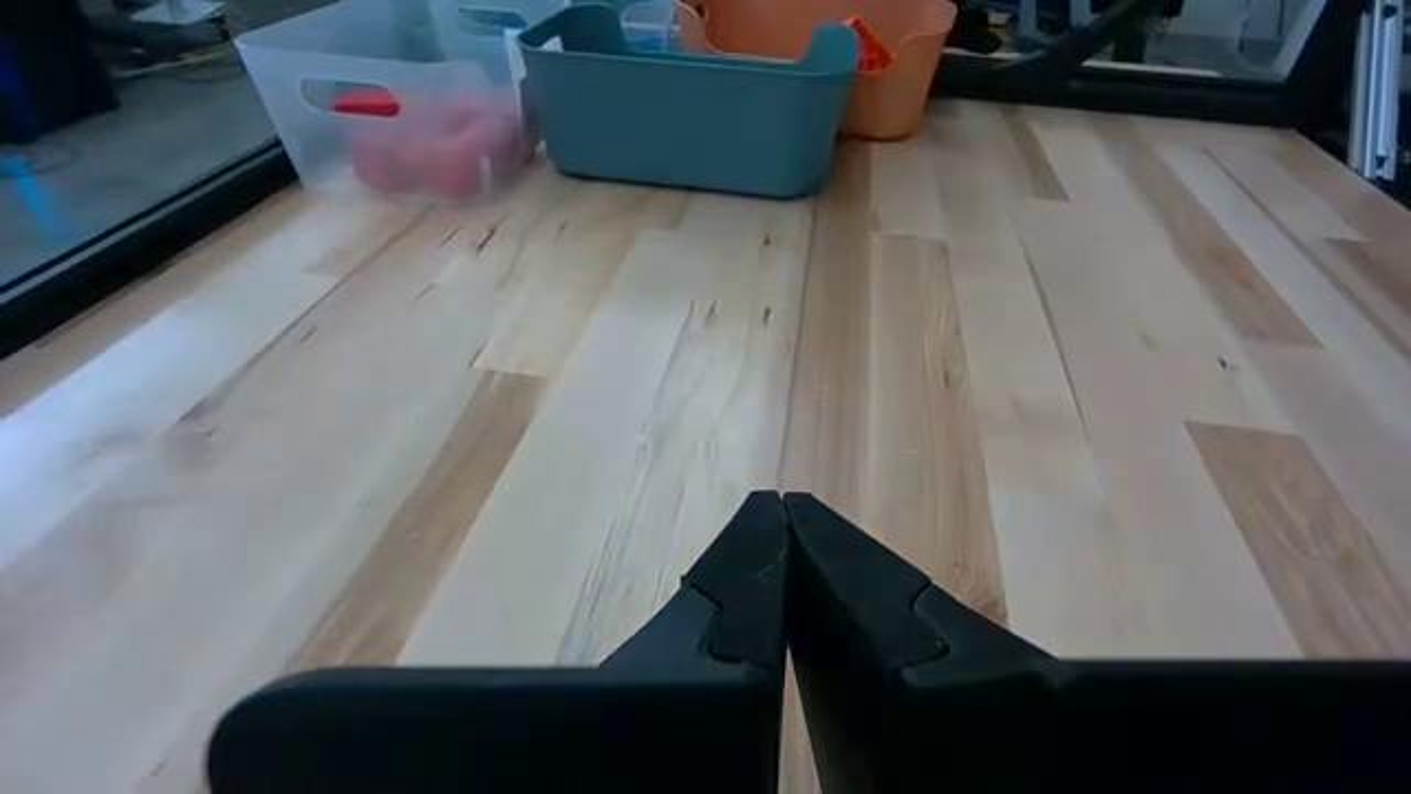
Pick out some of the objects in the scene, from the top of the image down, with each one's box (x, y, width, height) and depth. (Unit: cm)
- red object: [441, 99, 46, 33]; 41.8 cm
- red object: [351, 135, 63, 57]; 41.6 cm

